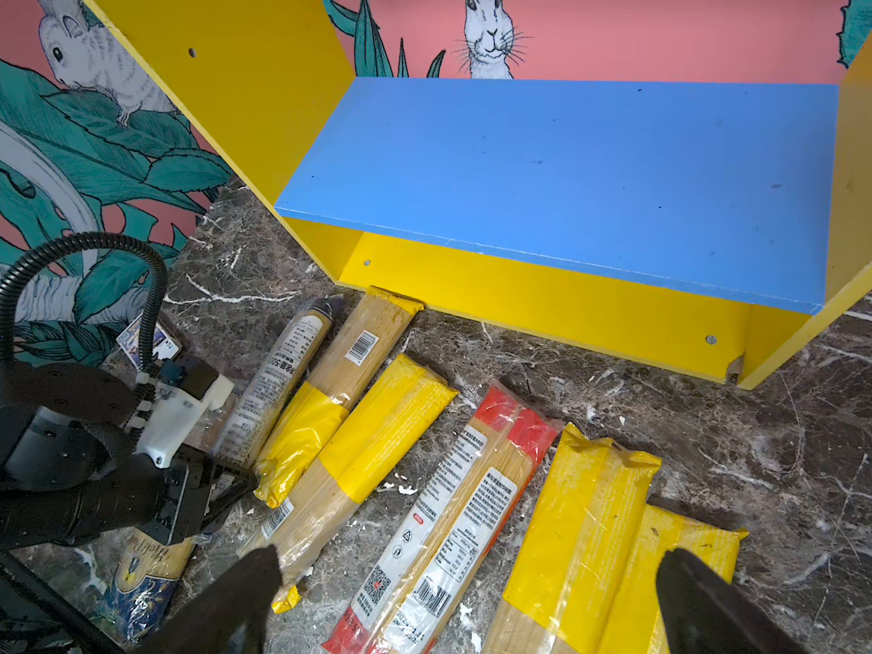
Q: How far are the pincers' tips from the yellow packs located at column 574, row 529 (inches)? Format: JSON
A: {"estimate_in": 10.5}
